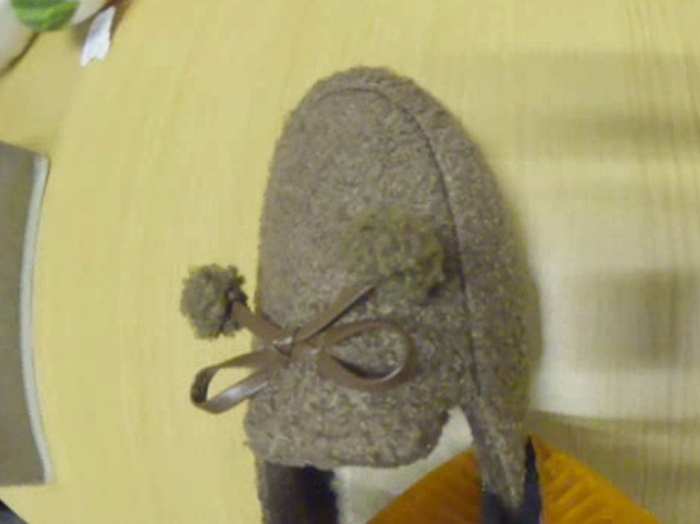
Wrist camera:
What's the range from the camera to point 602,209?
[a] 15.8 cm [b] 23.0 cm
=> a
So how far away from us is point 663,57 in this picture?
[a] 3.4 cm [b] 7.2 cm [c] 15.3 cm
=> c
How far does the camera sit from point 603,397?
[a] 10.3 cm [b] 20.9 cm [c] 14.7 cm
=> c
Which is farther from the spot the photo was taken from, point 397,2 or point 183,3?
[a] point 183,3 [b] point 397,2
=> a
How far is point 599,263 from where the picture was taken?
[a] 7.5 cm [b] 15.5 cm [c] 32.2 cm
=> b
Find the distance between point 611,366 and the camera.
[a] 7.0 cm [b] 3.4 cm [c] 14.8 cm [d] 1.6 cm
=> c
